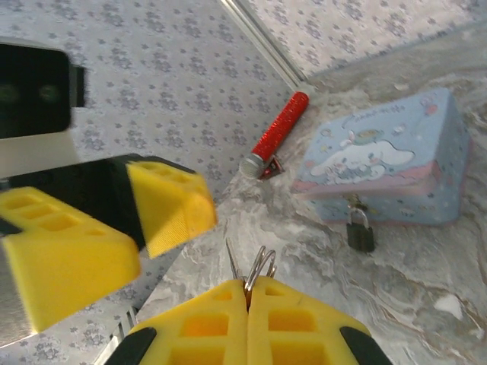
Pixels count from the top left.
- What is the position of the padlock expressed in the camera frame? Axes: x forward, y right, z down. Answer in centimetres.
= [33.4, 13.0, 5.6]
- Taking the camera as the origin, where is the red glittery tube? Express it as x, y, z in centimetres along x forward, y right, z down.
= [65.9, 11.7, -17.0]
